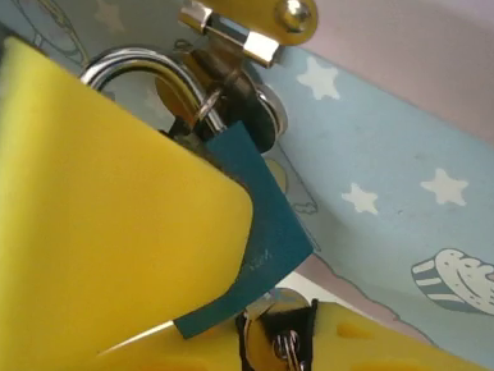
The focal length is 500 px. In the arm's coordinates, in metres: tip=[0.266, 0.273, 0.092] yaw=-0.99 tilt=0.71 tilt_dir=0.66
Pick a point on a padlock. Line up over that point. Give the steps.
Padlock: pixel (262, 228)
Going straight down, the gripper lands at: (279, 330)
Gap right in the picture ≈ -0.002 m
Gap up in the picture ≈ 0.018 m
Picture right, in the arm's axes = (cos(yaw), sin(yaw)) = (cos(-0.99), sin(-0.99)) = (0.549, -0.836)
Picture up, in the arm's axes = (-sin(yaw), cos(yaw)) = (0.836, 0.549)
Move = gap right × picture right + gap up × picture up = -0.002 × (0.549, -0.836) + 0.018 × (0.836, 0.549) = (0.014, 0.012) m
Goal = tip + move = (0.266, 0.273) + (0.014, 0.012) = (0.280, 0.285) m
Length of the move = √(0.014² + 0.012²) = 0.018 m
Lined up before the move (within 0.02 m)? 0.018 < 0.02, so yes
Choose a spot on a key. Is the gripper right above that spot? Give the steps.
Key: pixel (275, 356)
Going straight down, the gripper lands at: (279, 330)
Gap right in the picture ≈ 0.000 m
Gap up in the picture ≈ -0.004 m
Picture right, in the arm's axes = (cos(yaw), sin(yaw)) = (cos(-0.99), sin(-0.99)) = (0.549, -0.836)
Picture up, in the arm's axes = (-sin(yaw), cos(yaw)) = (0.836, 0.549)
Move = gap right × picture right + gap up × picture up = 0.000 × (0.549, -0.836) + (-0.004) × (0.836, 0.549) = (-0.003, -0.002) m
Goal = tip + move = (0.266, 0.273) + (-0.003, -0.002) = (0.263, 0.271) m
Length of the move = √((-0.003)² + (-0.002)²) = 0.004 m
Lined up (within 0.02 m)? 0.004 < 0.02, so yes
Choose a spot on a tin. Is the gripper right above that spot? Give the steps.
Tin: pixel (442, 164)
Going straight down, the gripper lands at: (279, 330)
Gap right in the picture ≈ 0.026 m
Gap up in the picture ≈ 0.027 m
Picture right, in the arm's axes = (cos(yaw), sin(yaw)) = (cos(-0.99), sin(-0.99)) = (0.549, -0.836)
Picture up, in the arm's axes = (-sin(yaw), cos(yaw)) = (0.836, 0.549)
Move = gap right × picture right + gap up × picture up = 0.026 × (0.549, -0.836) + 0.027 × (0.836, 0.549) = (0.037, -0.007) m
Goal = tip + move = (0.266, 0.273) + (0.037, -0.007) = (0.303, 0.266) m
Length of the move = √(0.037² + (-0.007)²) = 0.038 m
Lined up (within 0.02 m)? 0.038 ≥ 0.02, so no
